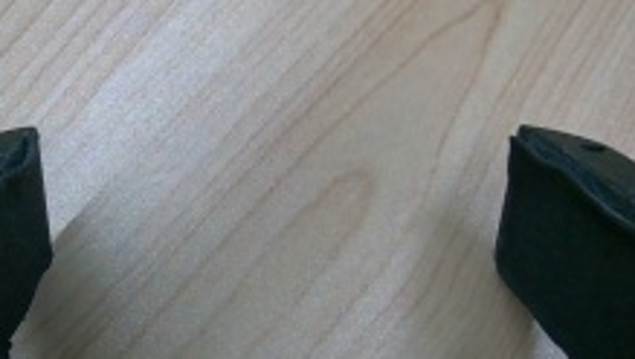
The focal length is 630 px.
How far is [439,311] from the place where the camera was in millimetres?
104

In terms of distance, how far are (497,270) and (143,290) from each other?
58 mm

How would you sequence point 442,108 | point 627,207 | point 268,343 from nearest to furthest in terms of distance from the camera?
point 627,207
point 268,343
point 442,108

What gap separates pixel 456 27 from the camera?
12.9 centimetres

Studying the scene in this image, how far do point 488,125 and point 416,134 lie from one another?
14 millimetres

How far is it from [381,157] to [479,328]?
3.3 centimetres

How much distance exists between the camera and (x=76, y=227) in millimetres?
101

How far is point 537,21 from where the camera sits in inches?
5.19

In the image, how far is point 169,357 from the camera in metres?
0.095

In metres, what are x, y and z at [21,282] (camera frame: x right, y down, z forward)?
(-0.039, 0.014, 0.079)

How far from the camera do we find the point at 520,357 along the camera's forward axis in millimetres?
102

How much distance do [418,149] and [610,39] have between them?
4.8 cm

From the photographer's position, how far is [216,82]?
0.117m

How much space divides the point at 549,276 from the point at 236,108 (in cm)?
5.9

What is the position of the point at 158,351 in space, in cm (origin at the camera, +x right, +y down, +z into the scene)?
(-2.5, 2.7, 9.5)

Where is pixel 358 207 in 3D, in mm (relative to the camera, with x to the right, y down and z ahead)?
(7, 5, 110)

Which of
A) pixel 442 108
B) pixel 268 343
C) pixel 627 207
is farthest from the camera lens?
pixel 442 108

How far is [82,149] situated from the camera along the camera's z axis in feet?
0.352

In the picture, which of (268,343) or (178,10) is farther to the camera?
(178,10)

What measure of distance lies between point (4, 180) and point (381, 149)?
6.5 centimetres

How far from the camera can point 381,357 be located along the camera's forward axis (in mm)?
100

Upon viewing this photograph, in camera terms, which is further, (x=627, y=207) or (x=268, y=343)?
(x=268, y=343)

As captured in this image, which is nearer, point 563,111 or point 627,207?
point 627,207
